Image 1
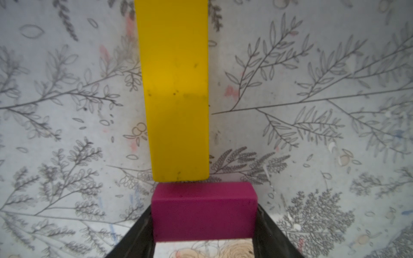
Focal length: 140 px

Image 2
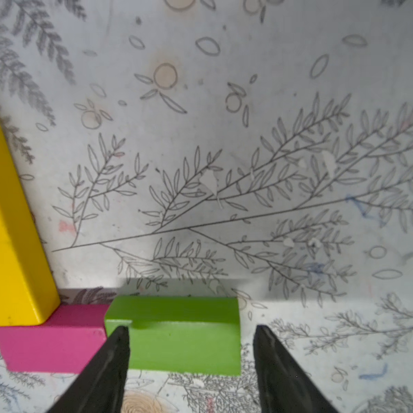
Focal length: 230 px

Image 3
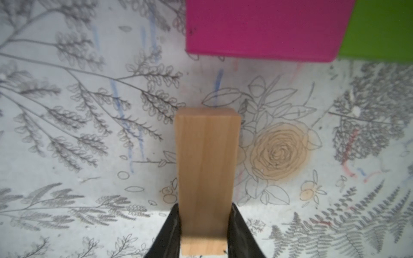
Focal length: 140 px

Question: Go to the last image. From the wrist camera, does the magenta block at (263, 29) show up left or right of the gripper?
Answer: right

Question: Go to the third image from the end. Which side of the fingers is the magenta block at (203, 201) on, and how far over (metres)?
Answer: left: 0.001 m

